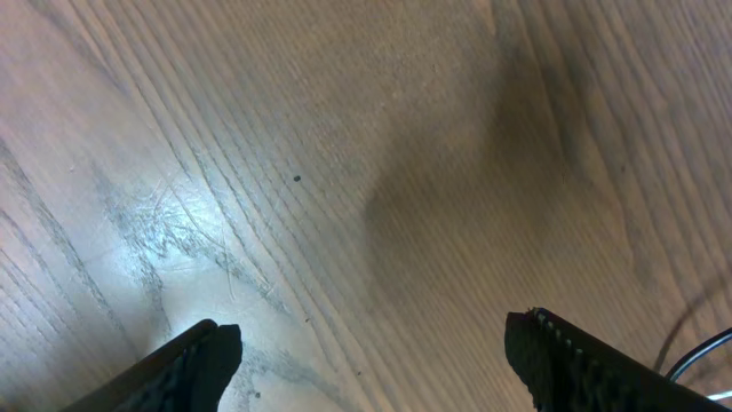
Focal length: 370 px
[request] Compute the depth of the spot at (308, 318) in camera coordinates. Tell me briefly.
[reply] Maybe 207 mm.
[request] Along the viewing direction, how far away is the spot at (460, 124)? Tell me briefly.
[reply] About 207 mm.
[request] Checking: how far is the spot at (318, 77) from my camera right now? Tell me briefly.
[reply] Roughly 197 mm.
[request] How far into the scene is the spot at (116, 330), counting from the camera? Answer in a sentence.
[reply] That's 198 mm.
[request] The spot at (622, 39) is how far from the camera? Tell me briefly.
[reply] Depth: 212 mm.
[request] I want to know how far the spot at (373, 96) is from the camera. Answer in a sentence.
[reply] The camera is 201 mm from the spot at (373, 96).
